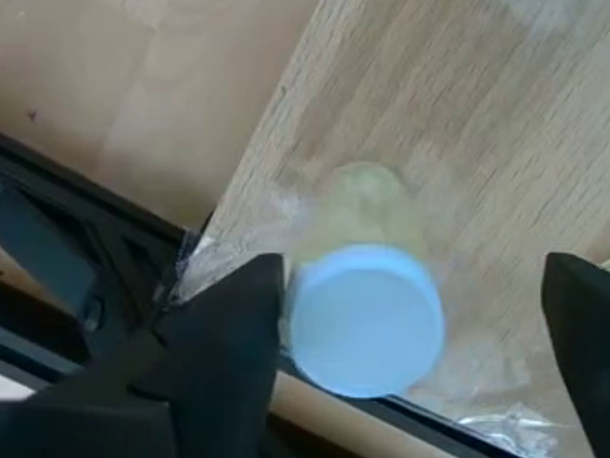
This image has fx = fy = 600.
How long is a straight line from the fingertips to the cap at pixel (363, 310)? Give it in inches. 0.5 in.
